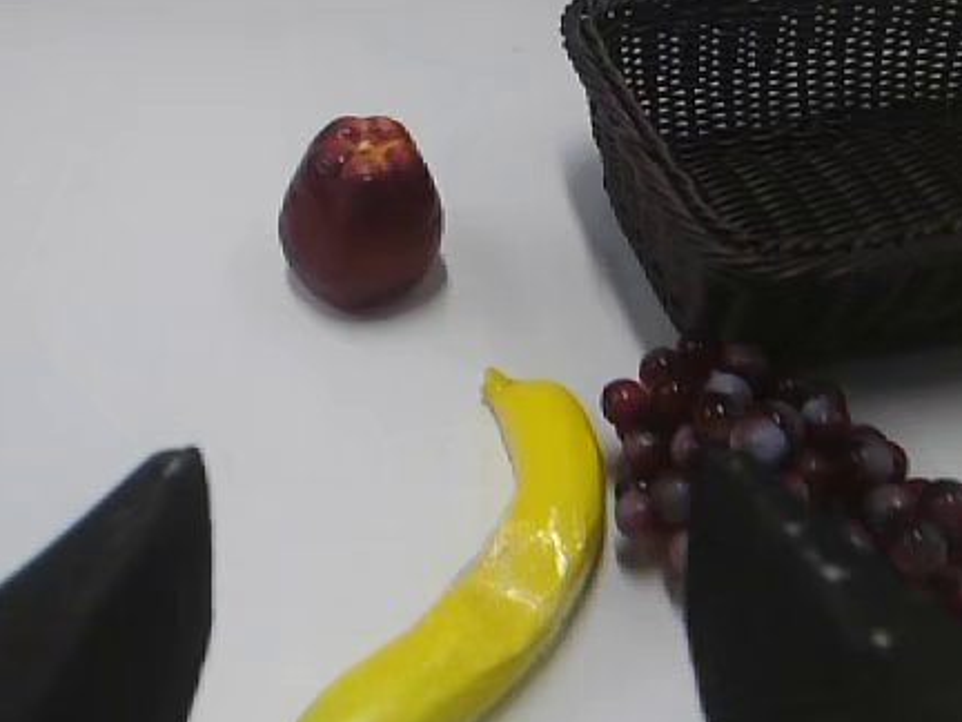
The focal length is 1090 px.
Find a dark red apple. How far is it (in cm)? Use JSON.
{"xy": [361, 208], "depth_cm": 45.8}
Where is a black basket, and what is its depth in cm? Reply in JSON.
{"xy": [869, 125], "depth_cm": 57.6}
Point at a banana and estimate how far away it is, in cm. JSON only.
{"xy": [468, 616], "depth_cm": 36.5}
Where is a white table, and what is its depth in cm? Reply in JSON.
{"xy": [3, 228], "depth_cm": 52.9}
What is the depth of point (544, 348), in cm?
48.7
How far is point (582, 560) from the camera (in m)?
0.386
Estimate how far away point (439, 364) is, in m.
0.479
